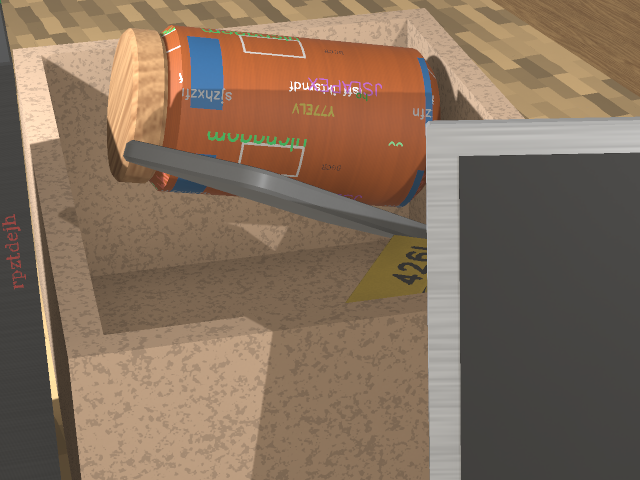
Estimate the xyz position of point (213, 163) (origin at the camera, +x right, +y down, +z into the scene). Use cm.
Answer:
(-3.9, -2.8, 61.9)

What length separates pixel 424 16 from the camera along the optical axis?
0.819 m

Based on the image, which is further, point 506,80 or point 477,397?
point 506,80

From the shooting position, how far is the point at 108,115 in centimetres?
76.6

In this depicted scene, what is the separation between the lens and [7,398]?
539 millimetres

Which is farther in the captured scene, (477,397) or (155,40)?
(155,40)

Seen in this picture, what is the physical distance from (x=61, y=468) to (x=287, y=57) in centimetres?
19.9

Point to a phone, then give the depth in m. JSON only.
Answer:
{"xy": [273, 190], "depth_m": 0.613}

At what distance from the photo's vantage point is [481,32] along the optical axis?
115.9cm

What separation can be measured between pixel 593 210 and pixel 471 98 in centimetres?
25.4

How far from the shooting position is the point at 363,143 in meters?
0.734

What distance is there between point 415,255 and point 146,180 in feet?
0.431

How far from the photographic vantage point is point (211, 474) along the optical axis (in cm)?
56.0

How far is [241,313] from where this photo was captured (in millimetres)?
800

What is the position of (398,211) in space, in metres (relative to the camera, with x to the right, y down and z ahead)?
(0.040, -0.014, 0.861)

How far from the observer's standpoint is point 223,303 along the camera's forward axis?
81.0 centimetres

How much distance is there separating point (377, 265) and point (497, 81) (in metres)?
0.430

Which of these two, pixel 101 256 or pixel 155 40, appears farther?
pixel 101 256
